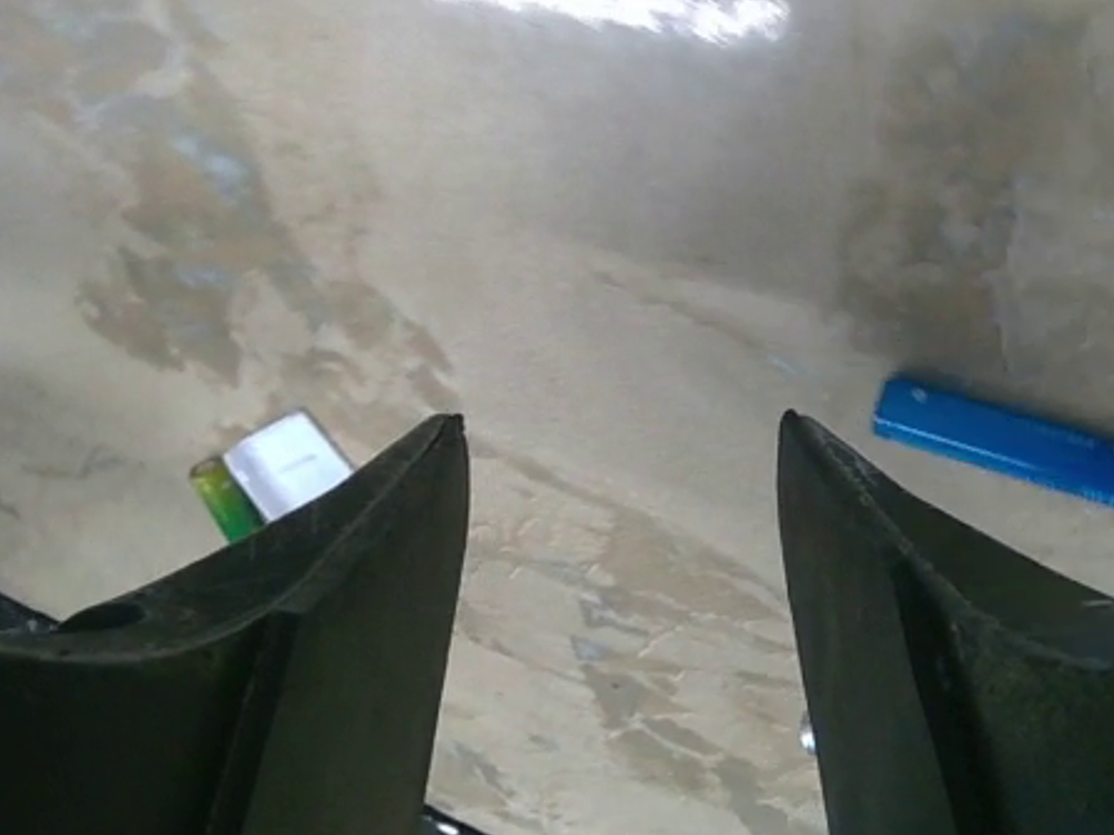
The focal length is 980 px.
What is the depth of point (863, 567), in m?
0.095
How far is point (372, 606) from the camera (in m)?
0.096
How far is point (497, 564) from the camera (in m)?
0.244
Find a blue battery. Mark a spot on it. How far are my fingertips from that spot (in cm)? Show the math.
Where the fingertips would meet: at (618, 434), depth ≈ 14.9 cm
Blue battery: at (938, 419), depth ≈ 15.9 cm
Ahead = object depth - fingertip depth = 15.9 - 14.9 = 1.0 cm
Right of the fingertips ≈ 5.2 cm
Down from the fingertips ≈ -0.1 cm
Total distance = √(ahead² + right² + down²) = √(1.0² + 5.2² + (-0.1)²) = 5.3 cm
